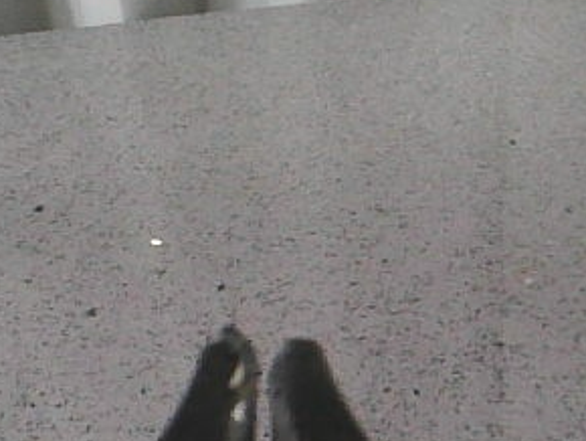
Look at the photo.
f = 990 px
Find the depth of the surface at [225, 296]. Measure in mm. 452
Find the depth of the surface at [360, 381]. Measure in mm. 407
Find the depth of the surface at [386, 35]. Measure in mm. 632
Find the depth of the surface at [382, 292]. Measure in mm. 446
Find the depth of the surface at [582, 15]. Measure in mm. 627
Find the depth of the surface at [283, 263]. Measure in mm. 466
